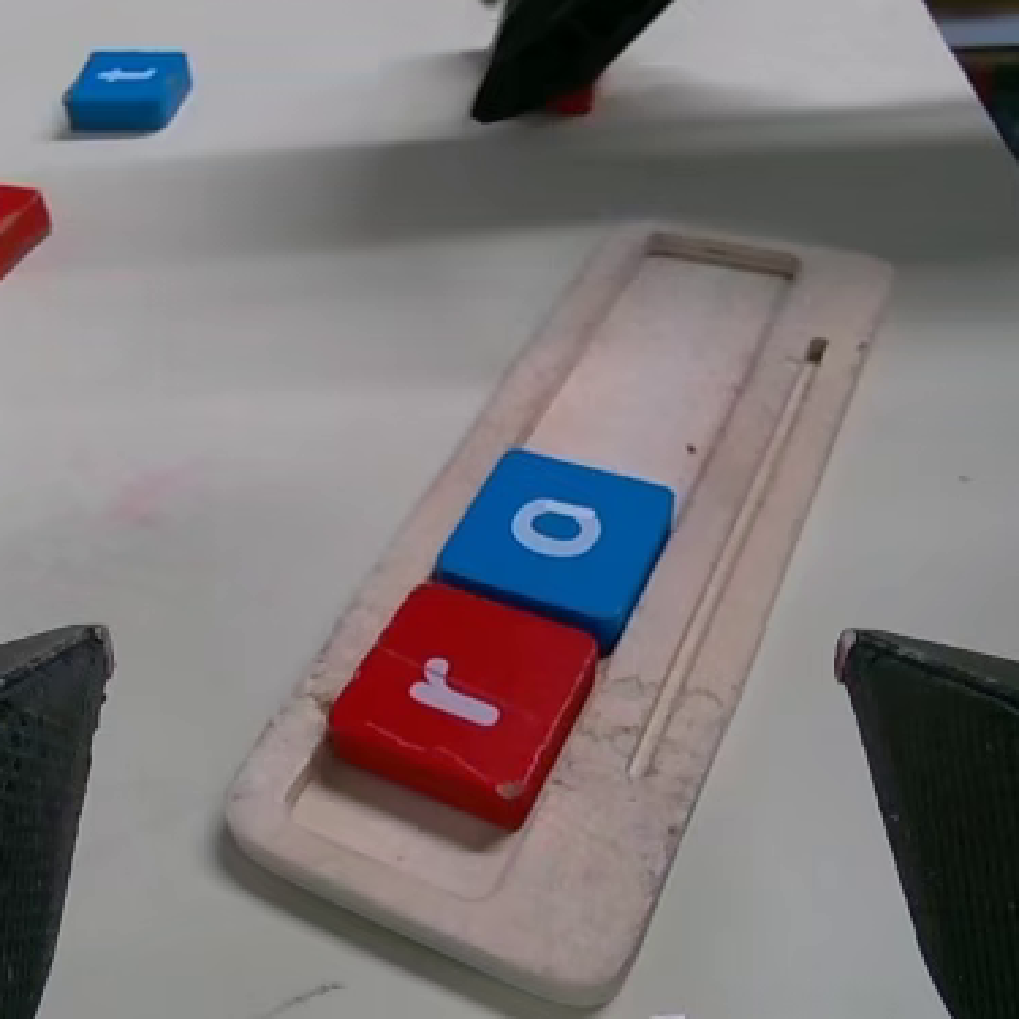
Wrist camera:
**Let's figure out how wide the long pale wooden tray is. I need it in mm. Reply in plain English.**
To fit around the long pale wooden tray, the fingers should spread 63 millimeters.

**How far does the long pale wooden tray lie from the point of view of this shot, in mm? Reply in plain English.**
The camera sees the long pale wooden tray at a depth of 221 millimeters.

